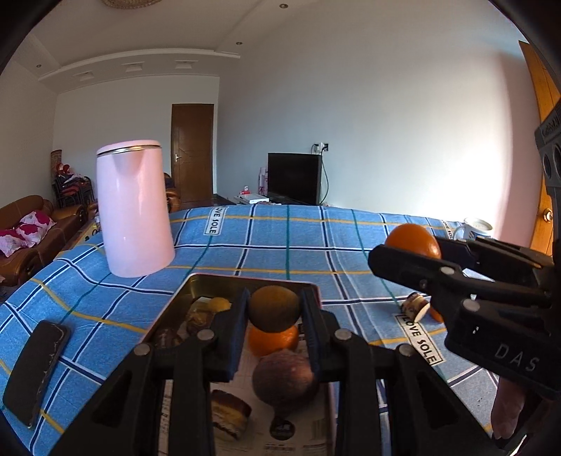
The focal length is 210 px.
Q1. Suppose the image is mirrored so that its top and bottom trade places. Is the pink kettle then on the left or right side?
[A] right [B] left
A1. [B]

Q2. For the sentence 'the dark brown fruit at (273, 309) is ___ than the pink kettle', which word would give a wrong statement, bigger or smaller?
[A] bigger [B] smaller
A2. [A]

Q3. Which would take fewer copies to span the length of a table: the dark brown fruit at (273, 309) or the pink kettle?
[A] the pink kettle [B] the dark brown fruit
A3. [A]

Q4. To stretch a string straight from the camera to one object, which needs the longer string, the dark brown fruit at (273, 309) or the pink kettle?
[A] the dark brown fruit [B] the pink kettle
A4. [B]

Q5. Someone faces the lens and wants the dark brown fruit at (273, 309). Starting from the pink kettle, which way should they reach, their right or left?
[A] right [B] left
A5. [B]

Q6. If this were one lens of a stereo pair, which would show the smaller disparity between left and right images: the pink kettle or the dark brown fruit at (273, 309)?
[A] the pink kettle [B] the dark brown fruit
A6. [A]

